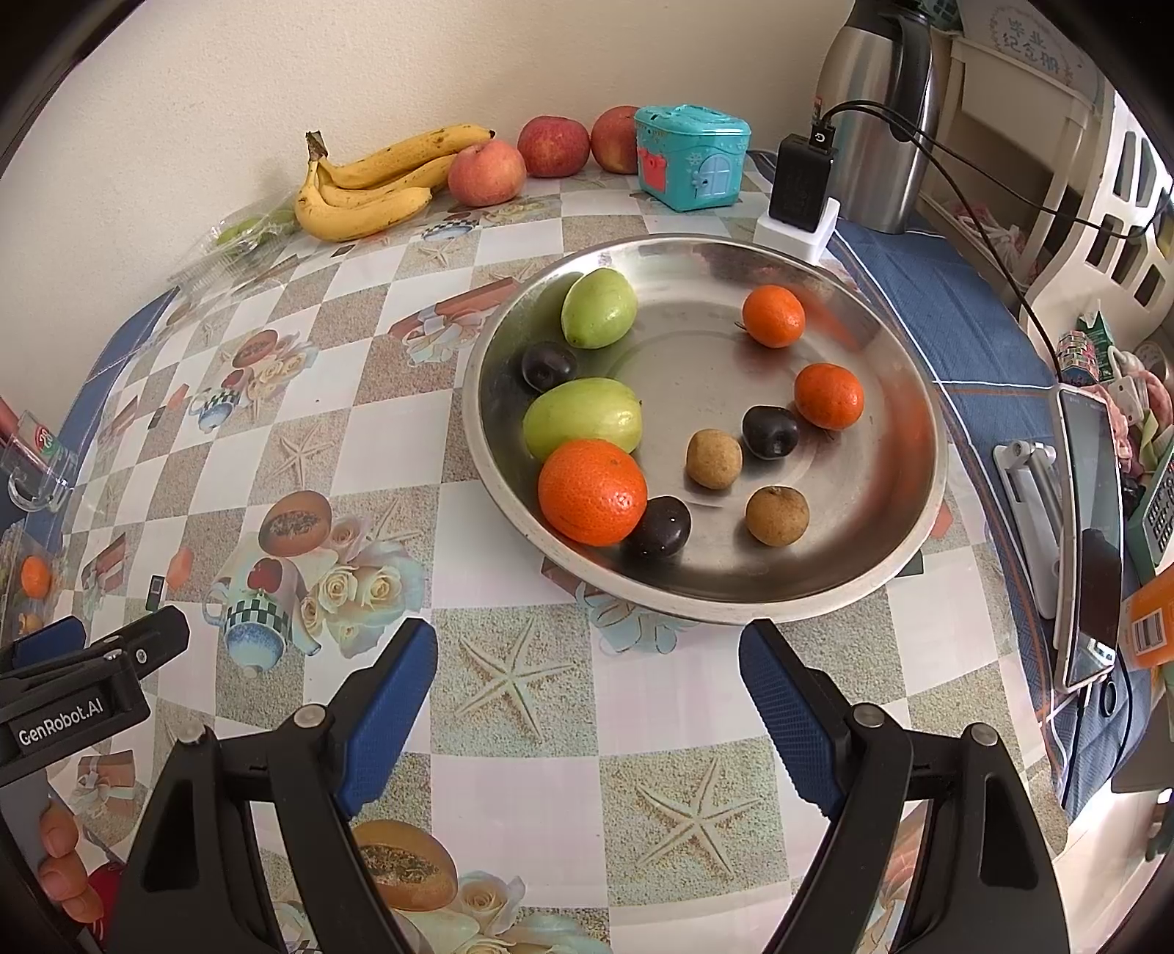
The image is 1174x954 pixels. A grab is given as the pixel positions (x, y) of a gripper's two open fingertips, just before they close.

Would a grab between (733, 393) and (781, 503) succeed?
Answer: No

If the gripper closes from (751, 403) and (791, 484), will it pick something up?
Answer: Yes

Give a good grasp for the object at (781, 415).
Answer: [[718, 420], [811, 466]]

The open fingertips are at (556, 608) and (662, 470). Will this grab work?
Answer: Yes

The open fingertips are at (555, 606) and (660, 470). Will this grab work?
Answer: Yes

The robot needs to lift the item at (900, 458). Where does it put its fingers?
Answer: [[540, 623], [679, 460]]

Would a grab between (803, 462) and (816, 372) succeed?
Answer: No

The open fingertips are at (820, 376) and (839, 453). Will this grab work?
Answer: Yes

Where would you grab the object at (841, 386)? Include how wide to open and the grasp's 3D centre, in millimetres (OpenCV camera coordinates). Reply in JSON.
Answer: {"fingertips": [[772, 382], [868, 442]], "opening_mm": 58, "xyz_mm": [118, -46, 199]}

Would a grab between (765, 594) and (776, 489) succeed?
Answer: No

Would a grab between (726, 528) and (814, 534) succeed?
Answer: Yes

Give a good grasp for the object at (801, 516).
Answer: [[720, 526], [819, 525]]

